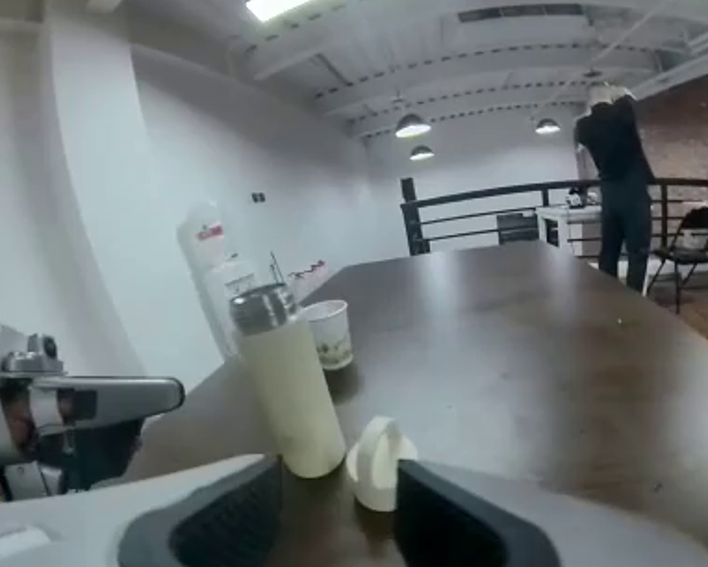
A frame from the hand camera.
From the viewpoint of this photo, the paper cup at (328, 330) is 0.37 m away.
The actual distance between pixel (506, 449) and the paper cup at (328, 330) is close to 0.25 m.
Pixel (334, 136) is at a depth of 4.27 m.
